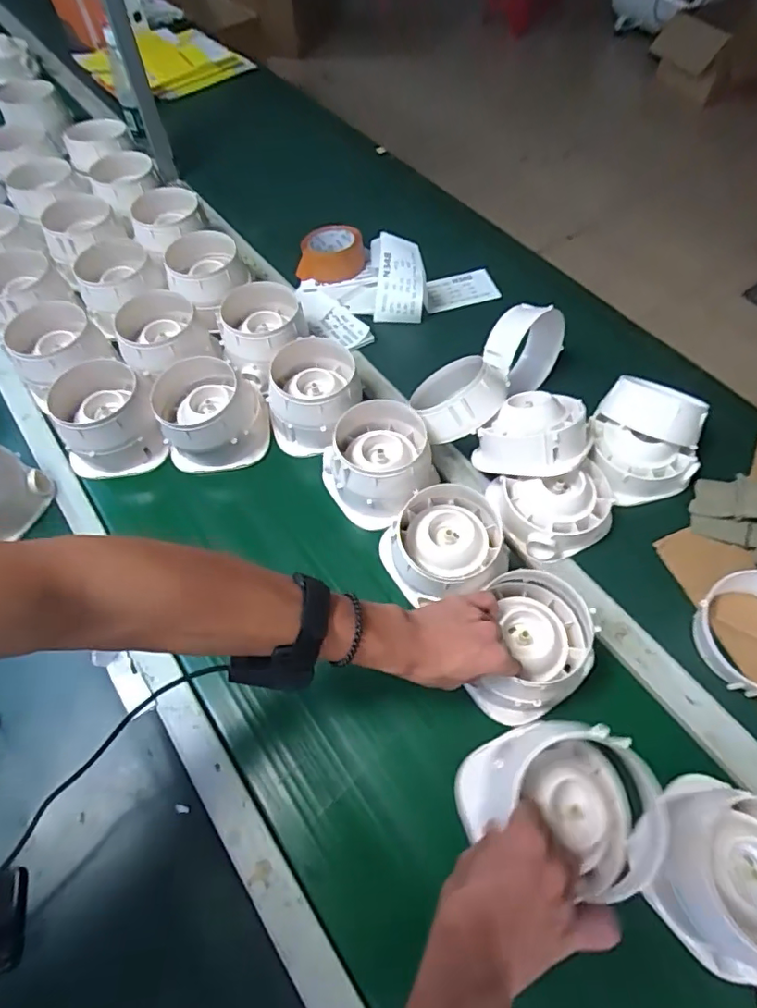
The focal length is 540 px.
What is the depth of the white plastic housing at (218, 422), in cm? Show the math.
Edges: (154, 415), (268, 415)
True size: about 15.8 cm
Size in pixels = 268 - 154 = 114 px
Distance from the camera = focal length * true size / size in pixels = 540 * 15.8 / 114 = 74.8 cm
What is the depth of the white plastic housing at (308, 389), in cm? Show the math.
Edges: (314, 336), (314, 456)
True size: about 17.3 cm
Size in pixels = 456 - 336 = 120 px
Distance from the camera = focal length * true size / size in pixels = 540 * 17.3 / 120 = 77.8 cm
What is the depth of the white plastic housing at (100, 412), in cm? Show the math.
Edges: (86, 362), (122, 477)
True size: about 16.5 cm
Size in pixels = sqrt((122 - 86)^2 + (477 - 362)^2) = 121 px
Distance from the camera = focal length * true size / size in pixels = 540 * 16.5 / 121 = 73.6 cm
